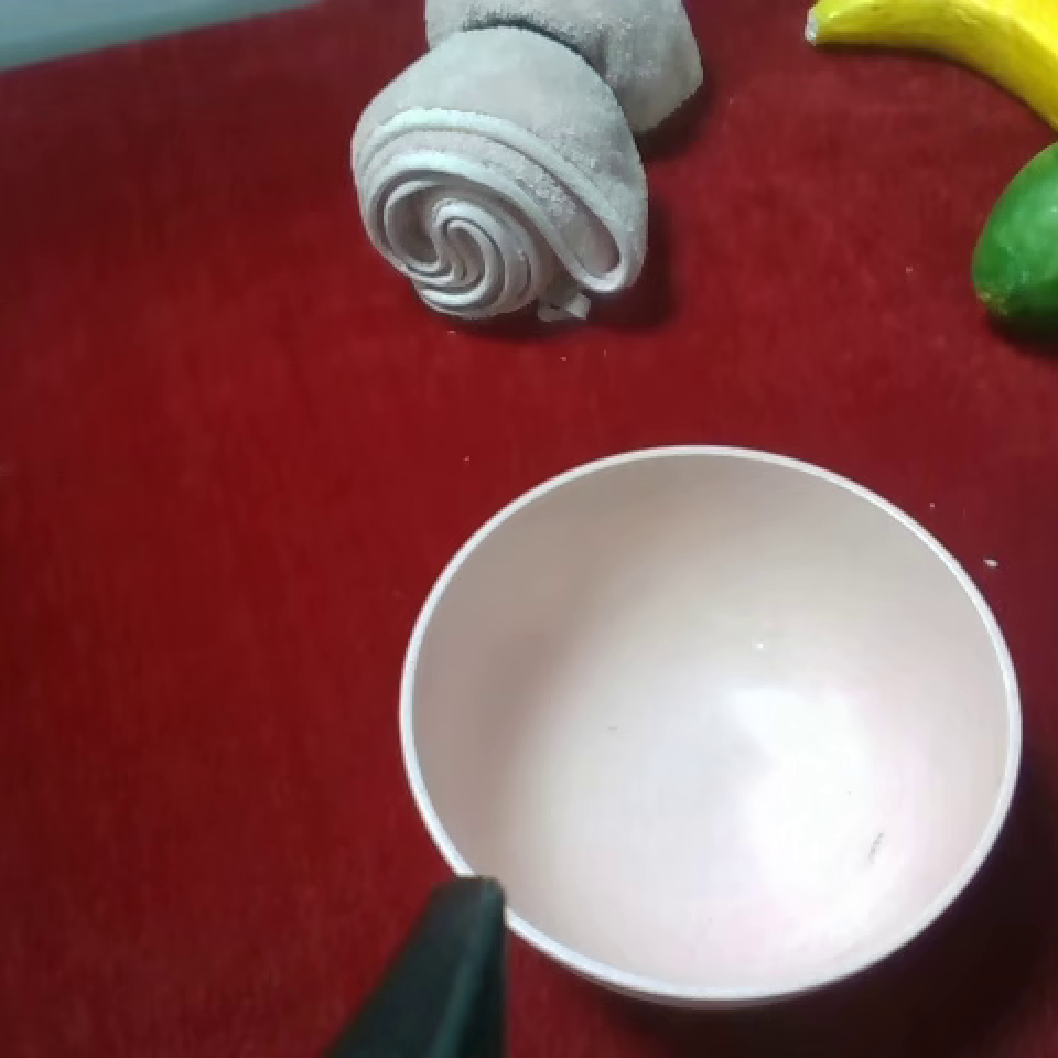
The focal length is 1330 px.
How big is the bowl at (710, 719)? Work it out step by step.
Physical size ≈ 14.1 cm
Edges: (431, 594), (989, 858)
Size in the image = √((989 − 431)² + (858 − 594)²) = 617 px
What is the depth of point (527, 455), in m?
0.435
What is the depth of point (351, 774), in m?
0.374
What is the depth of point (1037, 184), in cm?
42.4
